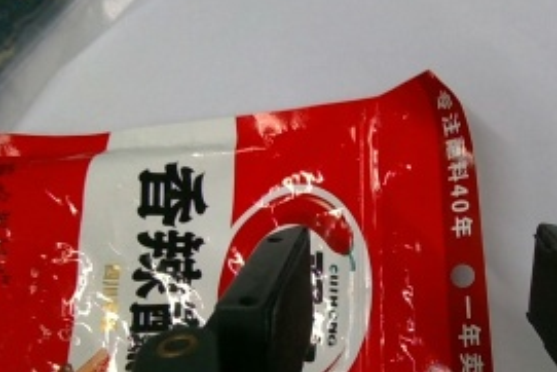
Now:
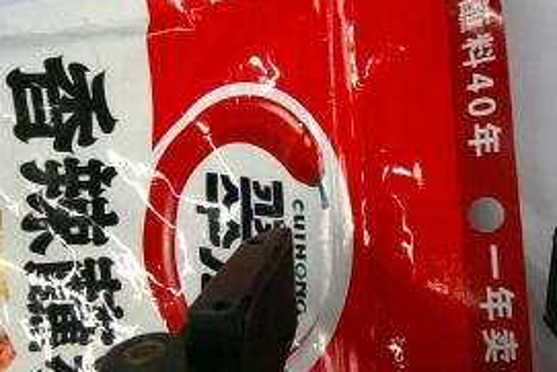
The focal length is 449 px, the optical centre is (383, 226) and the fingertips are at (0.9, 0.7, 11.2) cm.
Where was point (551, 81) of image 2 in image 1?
[508, 190]
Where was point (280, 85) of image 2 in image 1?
[325, 187]
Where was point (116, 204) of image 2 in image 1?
[201, 264]
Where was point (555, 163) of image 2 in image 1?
[512, 245]
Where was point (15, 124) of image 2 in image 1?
[139, 206]
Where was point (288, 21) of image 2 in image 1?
[333, 146]
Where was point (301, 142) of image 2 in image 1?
[337, 225]
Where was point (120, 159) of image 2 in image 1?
[207, 232]
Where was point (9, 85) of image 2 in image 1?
[140, 180]
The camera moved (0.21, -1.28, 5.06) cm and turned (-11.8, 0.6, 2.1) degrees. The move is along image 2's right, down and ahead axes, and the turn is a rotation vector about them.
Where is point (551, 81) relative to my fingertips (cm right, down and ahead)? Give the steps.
Match in image 1: (508, 190)
Lens distortion: small
Without the rotation = (508, 190) rotated by (11.8, -0.6, -2.1) degrees = (505, 90)
Parallax in x = 505 − 551 = -46 px
Pixels from centre = 505 − 383 = 122 px
Depth = (focal length × move right − pixels from centre × move ahead) / parallax = (449 × 0.21 − 122 × 5.06) / (-46) = (94.29 − 617.32) / (-46) = -523.03 / (-46) = 11.4 cm
Right of the camera = (x − centre x) × depth / focal length = (551 − 383) × 11.4 / 449 = 4.3 cm
Down from the camera = (y − centre y) × depth / focal length = (81 − 226) × 11.4 / 449 = -3.7 cm
Offset = (right, down, depth) − fingertips = (4.3, -3.7, 11.4) − (0.9, 0.7, 11.2) = (3.4, -4.4, 0.2) cm
Between the fingers? no
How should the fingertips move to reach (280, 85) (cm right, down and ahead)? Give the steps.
Match in image 1: (325, 187)
Lens distortion: small
Without the rotation = (325, 187) rotated by (11.8, -0.6, -2.1) degrees = (315, 93)
Parallax in x = 315 − 280 = 35 px
Pixels from centre = 315 − 383 = -68 px
Depth = (focal length × move right − pixels from centre × move ahead) / parallax = (449 × 0.21 − (-68) × 5.06) / 35 = (94.29 − (-344.08)) / 35 = 438.37 / 35 = 12.5 cm
Right of the camera = (x − centre x) × depth / focal length = (280 − 383) × 12.5 / 449 = -2.9 cm
Down from the camera = (y − centre y) × depth / focal length = (85 − 226) × 12.5 / 449 = -3.9 cm
Offset = (right, down, depth) − fingertips = (-2.9, -3.9, 12.5) − (0.9, 0.7, 11.2) = (-3.8, -4.6, 1.3) cm
Between the fingers? no
